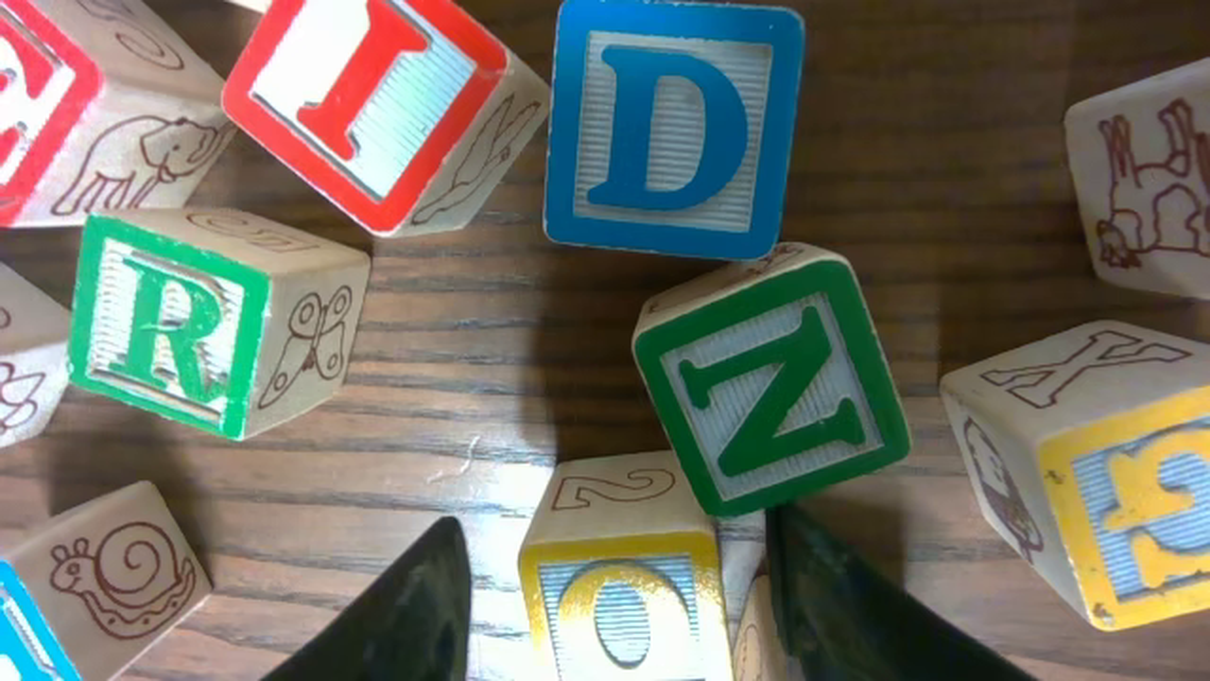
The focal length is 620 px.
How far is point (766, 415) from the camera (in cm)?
8.1
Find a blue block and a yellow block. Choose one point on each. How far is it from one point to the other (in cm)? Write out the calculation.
Blue block: pixel (677, 74), depth: about 7.4 cm
Yellow block: pixel (1148, 502), depth: about 7.8 cm
Offset in the image plane: about 8.1 cm
Depth offset = 7.8 - 7.4 = 0.4 cm
Distance = sqrt(offset in the image plane^2 + depth offset^2) = sqrt(8.1^2 + 0.4^2) = 8.1 cm
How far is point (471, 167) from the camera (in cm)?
9.1
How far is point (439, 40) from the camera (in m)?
0.077
